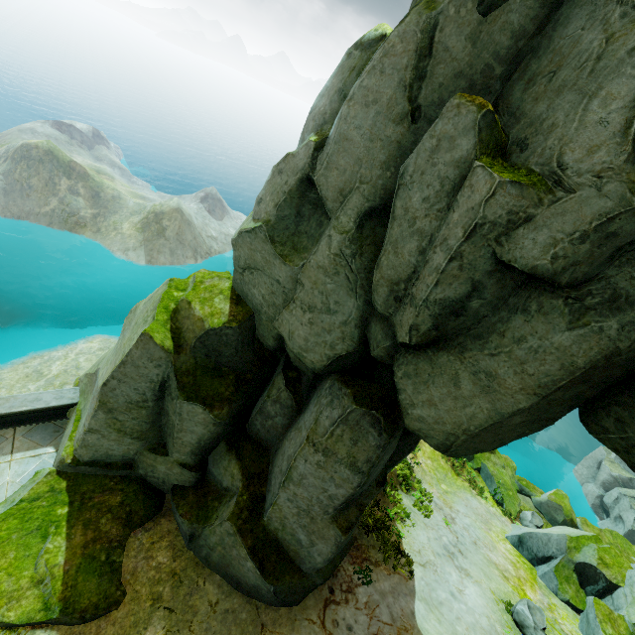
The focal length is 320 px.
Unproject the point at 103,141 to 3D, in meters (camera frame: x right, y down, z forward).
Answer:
(-34.70, -28.58, 51.53)

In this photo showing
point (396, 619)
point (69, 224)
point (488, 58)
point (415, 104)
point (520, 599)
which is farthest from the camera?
point (69, 224)

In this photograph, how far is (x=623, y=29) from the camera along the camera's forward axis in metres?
3.20

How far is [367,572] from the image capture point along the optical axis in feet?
33.6

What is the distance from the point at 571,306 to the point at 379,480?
6.64m

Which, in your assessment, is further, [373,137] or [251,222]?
[251,222]

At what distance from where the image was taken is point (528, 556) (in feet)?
50.9

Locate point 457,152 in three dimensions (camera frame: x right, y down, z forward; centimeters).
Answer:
(187, -220, 422)

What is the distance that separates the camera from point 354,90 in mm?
5137

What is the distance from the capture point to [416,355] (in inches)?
224

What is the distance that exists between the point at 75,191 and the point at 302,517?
147 ft

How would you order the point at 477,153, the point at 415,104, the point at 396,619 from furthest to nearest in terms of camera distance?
the point at 396,619 > the point at 415,104 > the point at 477,153

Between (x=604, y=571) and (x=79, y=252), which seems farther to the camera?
(x=79, y=252)

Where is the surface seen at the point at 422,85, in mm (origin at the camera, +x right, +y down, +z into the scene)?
(1585, -3509, 4809)

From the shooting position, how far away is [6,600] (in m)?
7.25

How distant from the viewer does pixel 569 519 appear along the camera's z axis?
2047cm

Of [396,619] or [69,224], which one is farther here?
[69,224]

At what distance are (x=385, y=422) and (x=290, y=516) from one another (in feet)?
13.4

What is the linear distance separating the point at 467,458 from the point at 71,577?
72.4 ft

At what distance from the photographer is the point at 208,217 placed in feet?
153

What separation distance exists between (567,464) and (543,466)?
4396 millimetres

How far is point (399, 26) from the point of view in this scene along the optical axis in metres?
4.67

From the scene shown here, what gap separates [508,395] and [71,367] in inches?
1098
